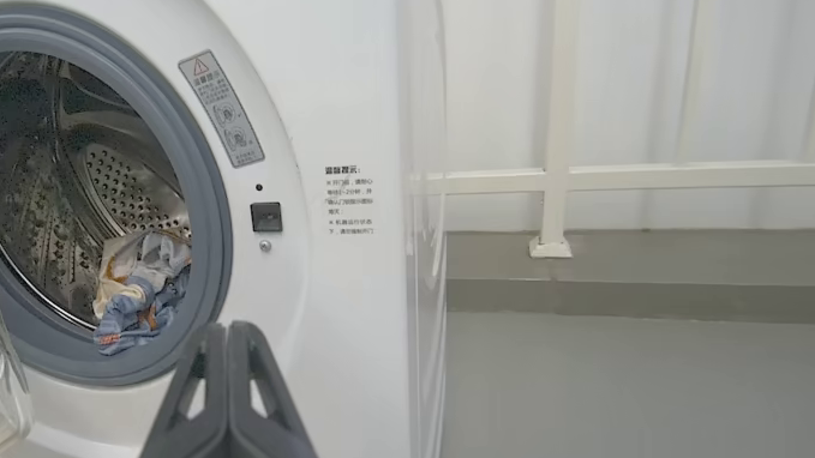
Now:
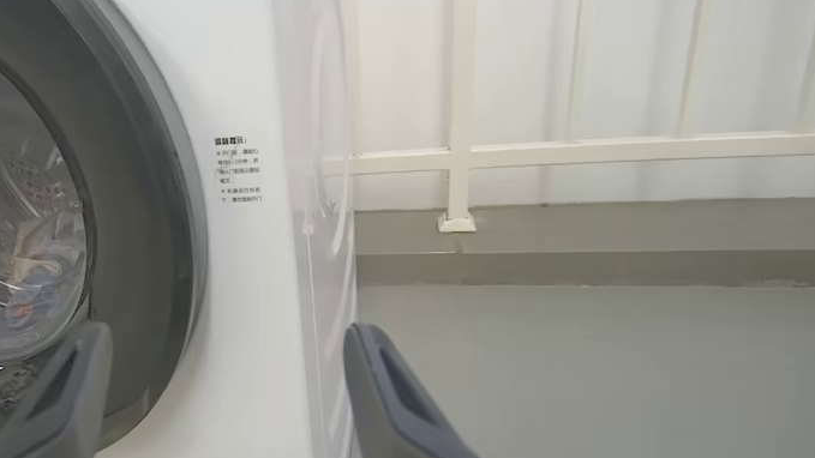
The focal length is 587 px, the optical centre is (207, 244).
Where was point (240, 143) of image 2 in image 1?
[353, 172]
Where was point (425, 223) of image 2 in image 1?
[515, 247]
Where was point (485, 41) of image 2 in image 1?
[586, 56]
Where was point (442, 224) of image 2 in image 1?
[534, 249]
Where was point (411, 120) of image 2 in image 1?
[501, 139]
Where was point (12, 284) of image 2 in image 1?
[98, 308]
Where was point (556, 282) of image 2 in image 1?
[660, 315]
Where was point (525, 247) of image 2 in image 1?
[626, 277]
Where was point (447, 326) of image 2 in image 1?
[538, 359]
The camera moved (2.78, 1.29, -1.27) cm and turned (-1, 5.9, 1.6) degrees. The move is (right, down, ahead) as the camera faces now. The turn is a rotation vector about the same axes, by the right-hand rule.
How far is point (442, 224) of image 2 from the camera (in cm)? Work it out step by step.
In image 1: (534, 249)
Lens distortion: small
Corrected for the turn = (534, 249) rotated by (1, -5.9, -1.6) degrees = (459, 231)
Parallax in x = 459 − 442 = 17 px
Pixels from centre = 459 − 207 = 252 px
Depth = (focal length × move right − pixels from centre × move ahead) / parallax = (587 × 2.78 − 252 × (-1.27)) / 17 = (1631.86 − (-320.04)) / 17 = 1951.9 / 17 = 114.8 cm
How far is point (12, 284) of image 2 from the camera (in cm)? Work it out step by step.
In image 1: (98, 308)
Lens distortion: small
Corrected for the turn = (98, 308) rotated by (1, -5.9, -1.6) degrees = (36, 303)
Parallax in x = 36 − 12 = 24 px
Pixels from centre = 36 − 207 = -171 px
Depth = (focal length × move right − pixels from centre × move ahead) / parallax = (587 × 2.78 − (-171) × (-1.27)) / 24 = (1631.86 − 217.17) / 24 = 1414.69 / 24 = 58.9 cm
